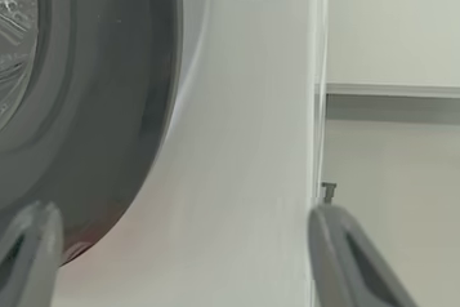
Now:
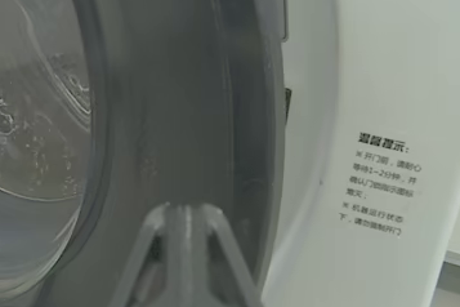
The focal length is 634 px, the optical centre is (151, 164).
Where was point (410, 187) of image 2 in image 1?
out of view
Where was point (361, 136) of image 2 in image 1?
out of view
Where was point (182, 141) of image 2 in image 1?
out of view
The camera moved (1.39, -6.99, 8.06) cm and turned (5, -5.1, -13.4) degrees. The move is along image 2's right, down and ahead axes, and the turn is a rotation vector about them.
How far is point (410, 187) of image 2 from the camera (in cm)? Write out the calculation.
Match in image 1: out of view, so can't triangulate
Depth by eye ≈ 25.5 cm
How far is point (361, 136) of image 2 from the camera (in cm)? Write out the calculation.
Match in image 1: out of view, so can't triangulate
Depth by eye ≈ 25.5 cm
